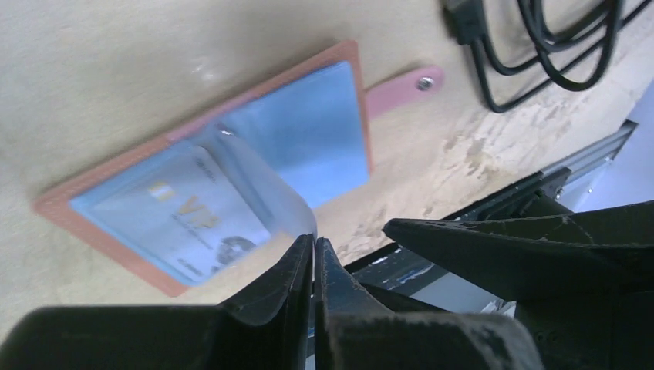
Measured along the approach axis, the fingertips are short of the silvery credit card at (180, 215) by 2.3 cm.
With respect to the fingers, the silvery credit card at (180, 215) is located on the left.
